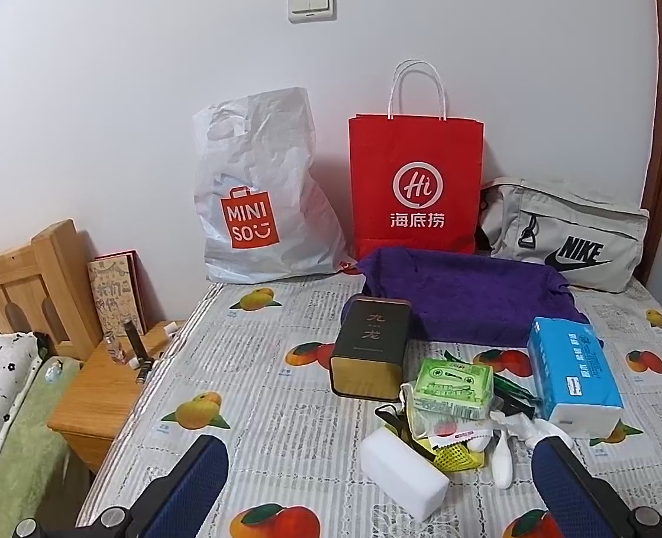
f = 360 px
- i need the depth for the crumpled white Miniso bag at (262, 190)
Use metres.
- about 0.542 m
- Estimate the camera's range to the table at (280, 444). Use metres.
- about 0.341 m
- Calculate the distance from the table at (280, 444) to the red paper bag at (416, 184). Use metres.
- about 0.464 m
- Compare the depth of the blue tissue pack at (573, 377) and the purple towel at (469, 296); which is closer to the camera?
- the blue tissue pack
- How far would I have to move to get from the crumpled white Miniso bag at (262, 190) to the green tissue multipack at (452, 387) in a straight line in metres?
- about 0.392 m
- From where the camera stands, is the white sponge block at (404, 470) or the grey Nike pouch at (564, 232) closer?
- the white sponge block
- Give the 3D distance separating the blue tissue pack at (573, 377) and the purple towel at (469, 296). Use metres.
- about 0.260 m
- Give me the range from the camera to the red paper bag at (416, 184). Use metres.
- about 0.606 m
